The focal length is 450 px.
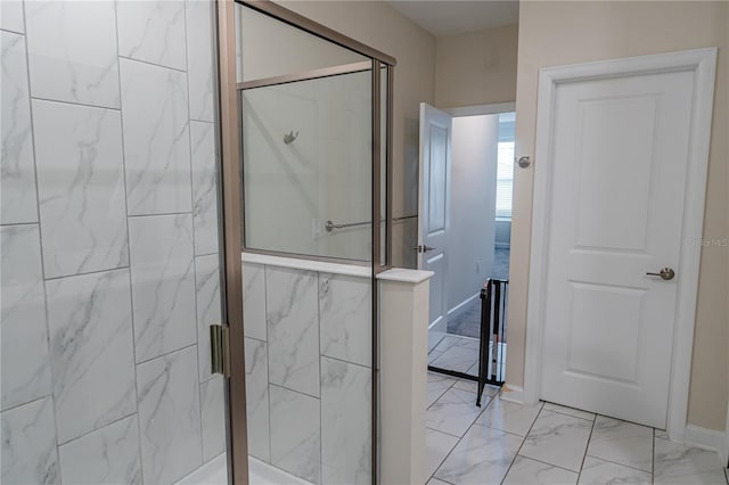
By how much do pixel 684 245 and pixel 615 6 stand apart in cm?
135

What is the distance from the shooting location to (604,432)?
2555 mm

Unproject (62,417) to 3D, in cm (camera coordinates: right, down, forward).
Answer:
(-92, 53, 136)

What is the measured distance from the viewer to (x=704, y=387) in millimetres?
2393

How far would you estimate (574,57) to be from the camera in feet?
8.48

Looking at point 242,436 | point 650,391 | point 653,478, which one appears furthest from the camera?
point 650,391

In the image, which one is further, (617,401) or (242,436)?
(617,401)

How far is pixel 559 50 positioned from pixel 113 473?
2961 millimetres

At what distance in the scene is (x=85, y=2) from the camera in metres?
1.31

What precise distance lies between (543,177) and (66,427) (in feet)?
8.55

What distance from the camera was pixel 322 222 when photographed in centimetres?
199

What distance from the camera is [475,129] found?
16.3 ft

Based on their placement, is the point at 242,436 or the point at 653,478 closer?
the point at 242,436

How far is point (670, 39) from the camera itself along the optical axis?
2.34 metres

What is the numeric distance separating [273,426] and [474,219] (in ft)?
13.5

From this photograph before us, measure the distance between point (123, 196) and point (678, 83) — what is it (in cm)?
270

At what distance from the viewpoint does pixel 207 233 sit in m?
1.28

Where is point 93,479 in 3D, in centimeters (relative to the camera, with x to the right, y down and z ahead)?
(-86, 76, 143)

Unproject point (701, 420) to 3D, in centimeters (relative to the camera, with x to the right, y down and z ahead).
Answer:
(181, 96, 241)

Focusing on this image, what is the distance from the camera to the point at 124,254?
1438 mm

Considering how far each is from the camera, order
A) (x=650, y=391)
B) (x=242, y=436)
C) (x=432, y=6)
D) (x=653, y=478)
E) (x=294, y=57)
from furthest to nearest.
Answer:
(x=432, y=6)
(x=650, y=391)
(x=653, y=478)
(x=294, y=57)
(x=242, y=436)

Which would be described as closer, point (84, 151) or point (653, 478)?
point (84, 151)

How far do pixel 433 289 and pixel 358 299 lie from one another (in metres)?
2.04
